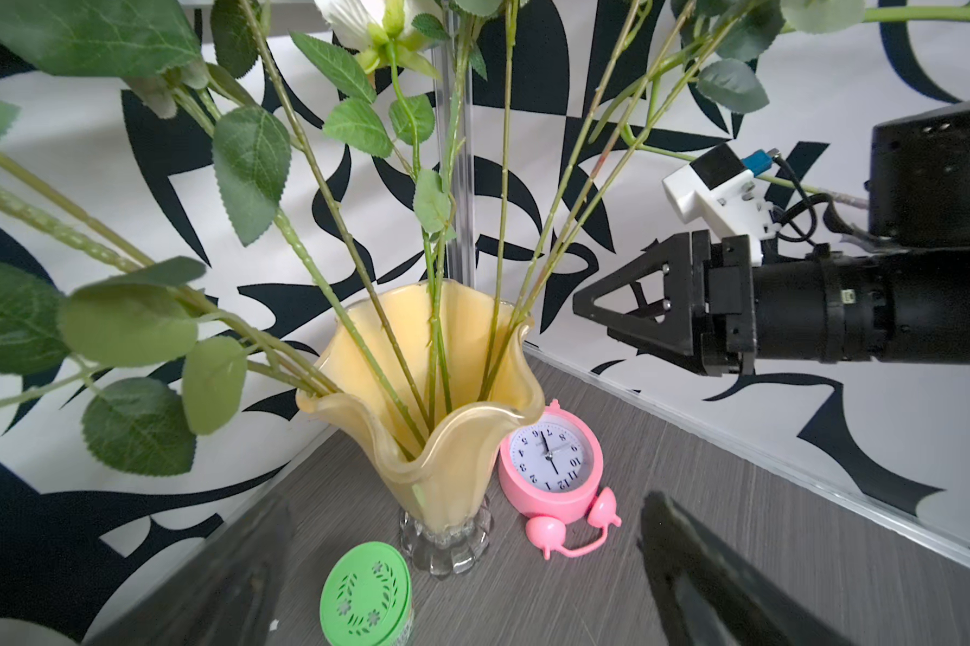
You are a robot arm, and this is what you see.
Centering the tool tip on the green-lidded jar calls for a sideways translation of 7.0 centimeters left.
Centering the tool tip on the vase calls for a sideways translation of 0.4 centimeters right.
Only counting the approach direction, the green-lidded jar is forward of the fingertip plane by 9.5 centimeters.
